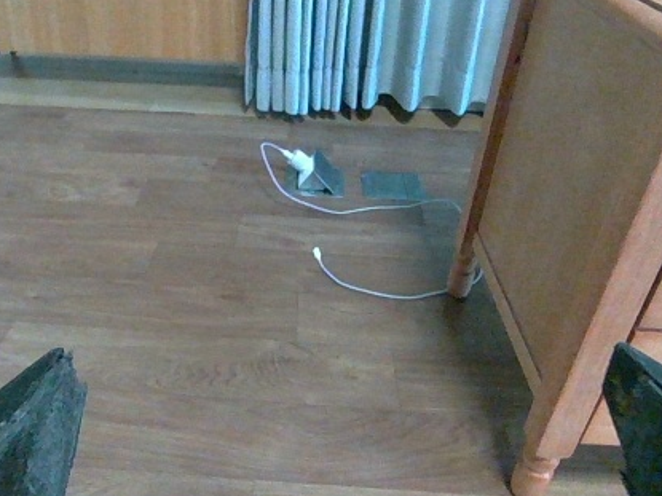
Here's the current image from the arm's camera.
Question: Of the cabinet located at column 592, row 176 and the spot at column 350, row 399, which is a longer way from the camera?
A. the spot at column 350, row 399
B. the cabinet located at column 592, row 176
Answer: A

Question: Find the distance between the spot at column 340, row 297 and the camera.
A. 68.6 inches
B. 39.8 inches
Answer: B

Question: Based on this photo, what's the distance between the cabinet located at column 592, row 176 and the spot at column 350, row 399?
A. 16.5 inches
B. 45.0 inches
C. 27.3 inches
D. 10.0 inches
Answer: A

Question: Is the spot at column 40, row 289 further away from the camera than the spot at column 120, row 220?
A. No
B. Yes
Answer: A

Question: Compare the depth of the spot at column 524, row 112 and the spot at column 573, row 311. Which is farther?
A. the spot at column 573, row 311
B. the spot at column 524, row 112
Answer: B

